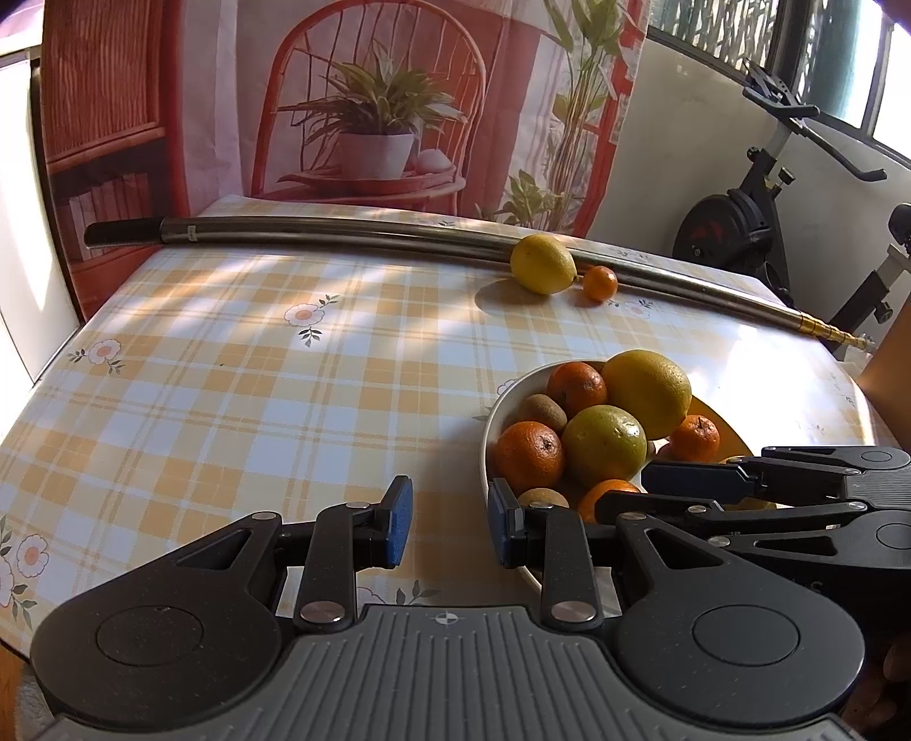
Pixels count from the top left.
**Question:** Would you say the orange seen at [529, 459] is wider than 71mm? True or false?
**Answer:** false

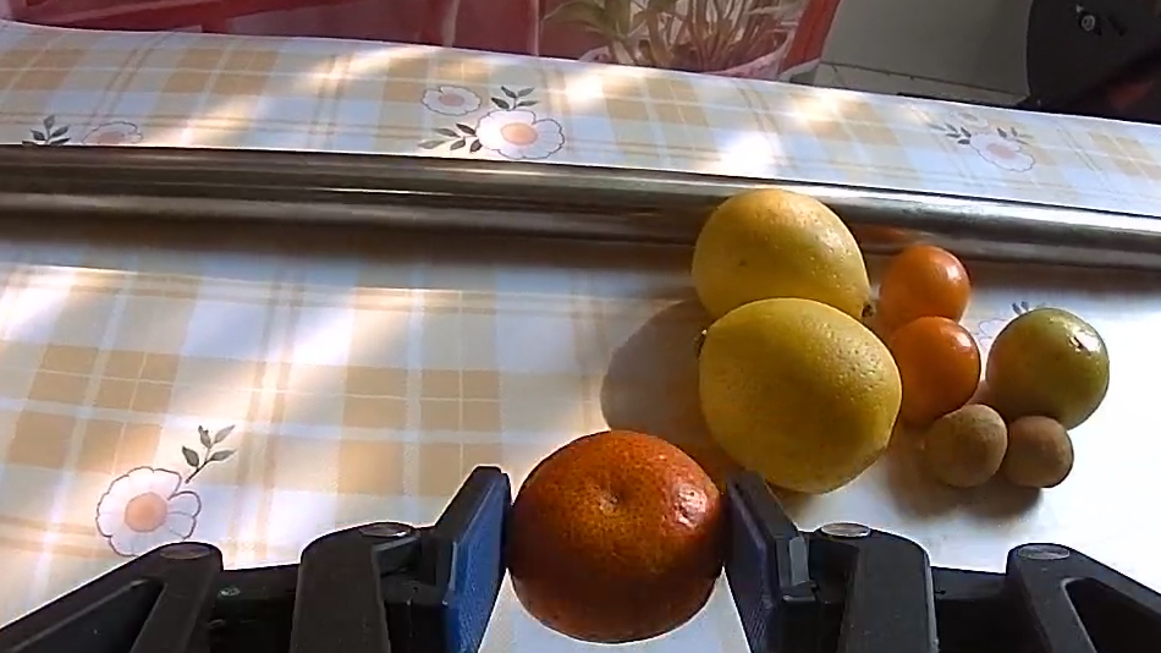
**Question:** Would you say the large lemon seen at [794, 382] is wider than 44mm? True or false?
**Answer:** true

